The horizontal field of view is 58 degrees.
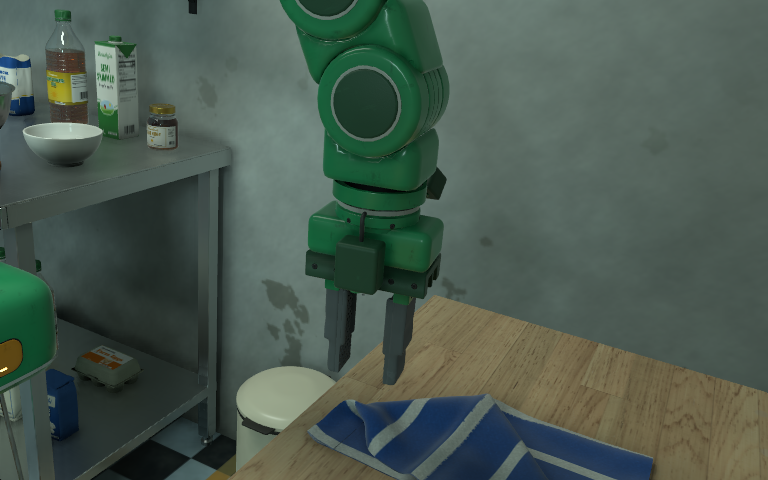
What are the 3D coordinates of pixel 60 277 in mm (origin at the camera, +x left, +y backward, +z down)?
(1004, -2144, 116)

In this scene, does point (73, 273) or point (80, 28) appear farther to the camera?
point (73, 273)

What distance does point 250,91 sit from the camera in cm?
163.1

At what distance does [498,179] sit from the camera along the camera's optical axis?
4.646ft

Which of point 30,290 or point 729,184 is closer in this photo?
point 30,290

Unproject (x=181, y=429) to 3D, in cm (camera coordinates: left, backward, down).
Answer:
(59.0, -201.5, 55.2)

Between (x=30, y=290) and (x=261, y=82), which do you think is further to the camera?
(x=261, y=82)

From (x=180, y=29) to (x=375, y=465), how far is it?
139.5 centimetres

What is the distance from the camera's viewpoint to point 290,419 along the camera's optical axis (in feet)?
4.921

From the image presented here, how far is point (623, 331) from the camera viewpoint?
138.7cm

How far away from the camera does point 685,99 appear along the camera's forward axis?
1220mm

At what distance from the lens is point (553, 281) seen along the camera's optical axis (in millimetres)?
1424

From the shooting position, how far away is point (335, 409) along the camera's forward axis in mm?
612

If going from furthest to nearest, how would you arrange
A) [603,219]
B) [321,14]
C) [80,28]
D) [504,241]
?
[80,28] > [504,241] > [603,219] > [321,14]

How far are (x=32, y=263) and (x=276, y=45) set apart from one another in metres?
0.694

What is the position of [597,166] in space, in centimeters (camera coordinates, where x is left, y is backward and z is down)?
(-40.8, -132.0, -14.0)

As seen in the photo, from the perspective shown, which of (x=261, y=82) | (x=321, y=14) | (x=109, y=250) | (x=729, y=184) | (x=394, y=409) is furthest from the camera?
(x=109, y=250)

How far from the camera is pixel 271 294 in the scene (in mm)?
1777

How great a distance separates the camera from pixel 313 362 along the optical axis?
177.7cm

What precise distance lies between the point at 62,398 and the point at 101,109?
68.1 cm

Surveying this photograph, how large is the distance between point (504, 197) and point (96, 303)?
52.81 inches

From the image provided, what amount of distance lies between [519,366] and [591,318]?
72.7 cm

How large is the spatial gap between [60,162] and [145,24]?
500 millimetres
